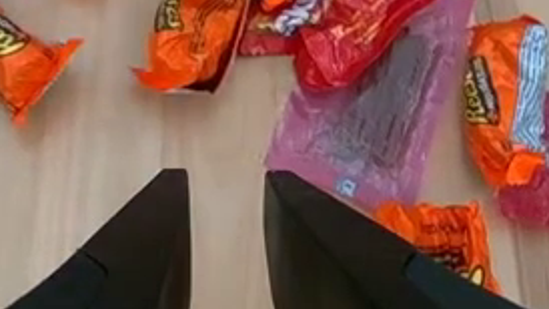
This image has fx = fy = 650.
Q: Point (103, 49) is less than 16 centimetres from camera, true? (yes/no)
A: No
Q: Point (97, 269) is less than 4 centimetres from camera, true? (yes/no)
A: No
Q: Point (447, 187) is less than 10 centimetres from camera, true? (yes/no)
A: No
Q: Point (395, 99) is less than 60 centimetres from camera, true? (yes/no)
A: Yes
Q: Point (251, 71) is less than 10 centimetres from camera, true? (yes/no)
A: No
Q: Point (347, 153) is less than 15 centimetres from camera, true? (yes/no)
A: No
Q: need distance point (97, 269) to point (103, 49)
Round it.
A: About 21 centimetres
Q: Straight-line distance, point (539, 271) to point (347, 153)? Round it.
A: About 9 centimetres
